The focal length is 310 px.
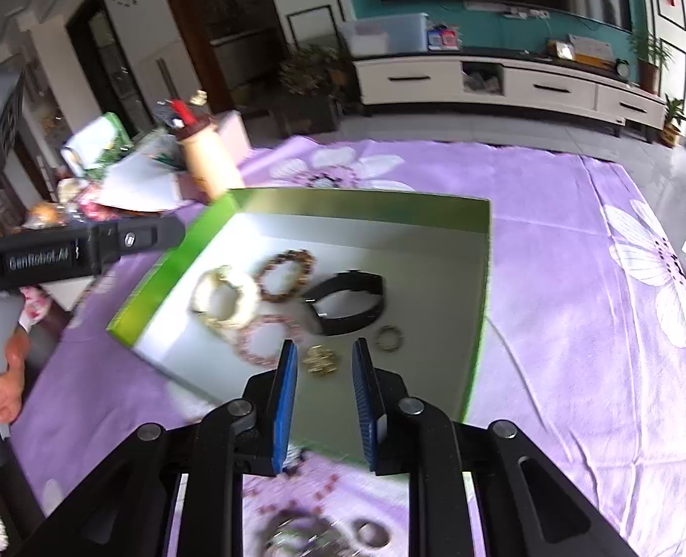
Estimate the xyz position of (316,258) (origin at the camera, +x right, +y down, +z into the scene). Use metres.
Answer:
(-0.027, -0.021, 0.321)

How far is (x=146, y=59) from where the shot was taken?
6.056 ft

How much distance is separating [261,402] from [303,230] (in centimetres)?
26.0

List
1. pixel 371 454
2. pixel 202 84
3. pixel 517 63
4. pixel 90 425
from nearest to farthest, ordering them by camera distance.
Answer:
pixel 371 454 < pixel 90 425 < pixel 517 63 < pixel 202 84

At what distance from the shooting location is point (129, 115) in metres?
2.698

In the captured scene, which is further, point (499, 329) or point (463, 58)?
point (463, 58)

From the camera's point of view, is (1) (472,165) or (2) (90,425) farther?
(1) (472,165)

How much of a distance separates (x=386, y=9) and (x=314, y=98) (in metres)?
0.788

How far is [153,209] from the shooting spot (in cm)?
40.9

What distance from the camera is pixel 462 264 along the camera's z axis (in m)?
0.273

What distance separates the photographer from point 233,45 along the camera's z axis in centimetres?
235.3

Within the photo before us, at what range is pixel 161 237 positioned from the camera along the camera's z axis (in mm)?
141

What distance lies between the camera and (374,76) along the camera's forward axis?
1472 mm

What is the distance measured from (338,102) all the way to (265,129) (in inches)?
25.75

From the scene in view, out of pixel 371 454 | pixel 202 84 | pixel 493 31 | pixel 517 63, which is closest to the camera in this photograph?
pixel 371 454

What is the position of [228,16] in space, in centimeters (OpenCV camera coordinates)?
(-137.1, -324.0, 258.9)

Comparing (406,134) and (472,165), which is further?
(406,134)

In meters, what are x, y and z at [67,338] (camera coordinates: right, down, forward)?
(-0.415, 0.097, 0.322)

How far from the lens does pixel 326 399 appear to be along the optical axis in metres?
0.216

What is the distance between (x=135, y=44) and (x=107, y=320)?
3.014 m

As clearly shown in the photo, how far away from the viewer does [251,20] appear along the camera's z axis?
8.649 feet

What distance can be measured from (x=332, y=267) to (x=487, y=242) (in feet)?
0.498

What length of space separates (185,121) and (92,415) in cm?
41.6
